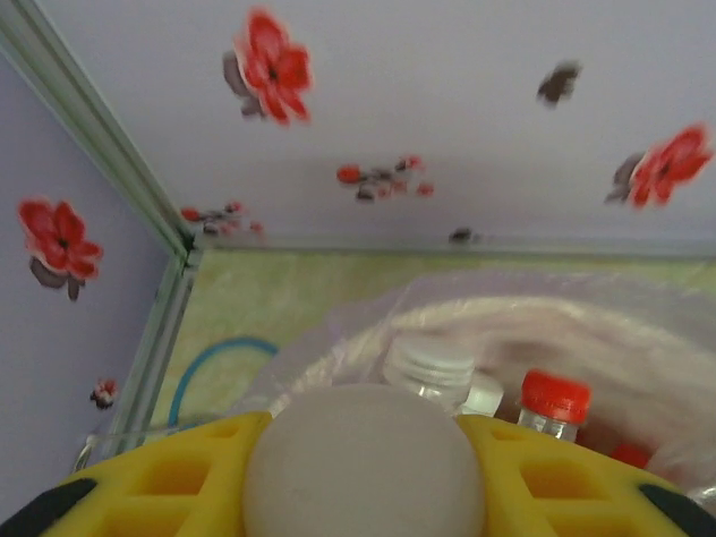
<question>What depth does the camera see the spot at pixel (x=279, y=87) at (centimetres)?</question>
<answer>43.2 centimetres</answer>
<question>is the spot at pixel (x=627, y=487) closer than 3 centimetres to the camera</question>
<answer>no</answer>
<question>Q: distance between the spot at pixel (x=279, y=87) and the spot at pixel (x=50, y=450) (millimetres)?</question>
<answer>432 millimetres</answer>
